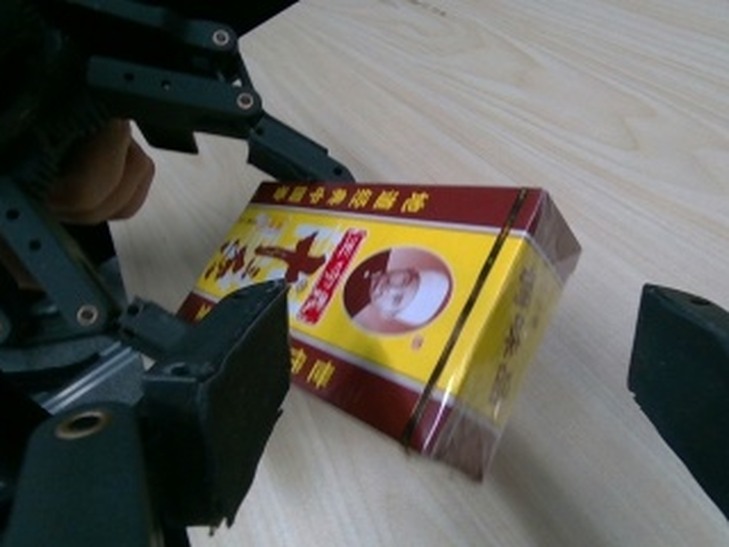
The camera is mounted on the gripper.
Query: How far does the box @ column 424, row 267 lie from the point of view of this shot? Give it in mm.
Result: The range from the camera to the box @ column 424, row 267 is 113mm.
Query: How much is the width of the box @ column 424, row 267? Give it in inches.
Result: In reality, the box @ column 424, row 267 is 2in wide.
